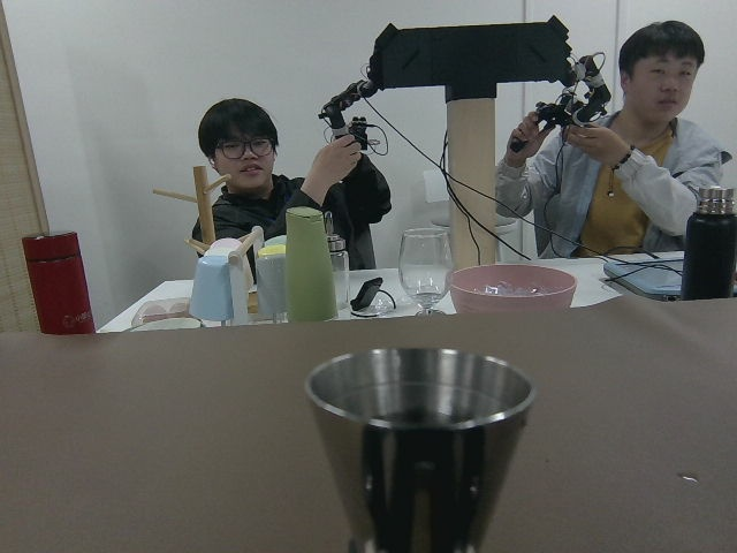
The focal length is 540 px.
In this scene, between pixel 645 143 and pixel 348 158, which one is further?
pixel 645 143

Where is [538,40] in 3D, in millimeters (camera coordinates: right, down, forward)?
(365, -515, 1154)

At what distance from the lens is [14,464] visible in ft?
1.288

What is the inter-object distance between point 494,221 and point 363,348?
766 mm

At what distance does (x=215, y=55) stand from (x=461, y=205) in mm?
1634

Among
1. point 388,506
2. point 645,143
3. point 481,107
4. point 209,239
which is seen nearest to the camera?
point 388,506

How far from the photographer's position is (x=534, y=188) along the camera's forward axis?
1659 millimetres

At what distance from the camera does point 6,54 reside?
156.6 cm

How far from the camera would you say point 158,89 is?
2363mm

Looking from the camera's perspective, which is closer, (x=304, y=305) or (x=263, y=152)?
(x=304, y=305)

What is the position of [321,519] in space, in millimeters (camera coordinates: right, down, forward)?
(-29, 144, 323)

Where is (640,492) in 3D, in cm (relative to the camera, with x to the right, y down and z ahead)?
(16.9, 13.2, 33.2)

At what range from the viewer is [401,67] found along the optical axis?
3.813ft

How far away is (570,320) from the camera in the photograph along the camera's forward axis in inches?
24.65

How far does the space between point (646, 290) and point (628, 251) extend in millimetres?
590

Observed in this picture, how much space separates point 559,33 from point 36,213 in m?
1.566

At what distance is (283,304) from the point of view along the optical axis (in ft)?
2.517

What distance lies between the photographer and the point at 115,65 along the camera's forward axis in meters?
2.324

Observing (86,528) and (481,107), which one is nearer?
(86,528)

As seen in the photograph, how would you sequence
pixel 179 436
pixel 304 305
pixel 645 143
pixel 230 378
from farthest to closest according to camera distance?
pixel 645 143, pixel 304 305, pixel 230 378, pixel 179 436

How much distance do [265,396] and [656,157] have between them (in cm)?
141.2

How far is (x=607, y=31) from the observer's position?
2.408 m

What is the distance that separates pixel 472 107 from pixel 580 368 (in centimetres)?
82.2
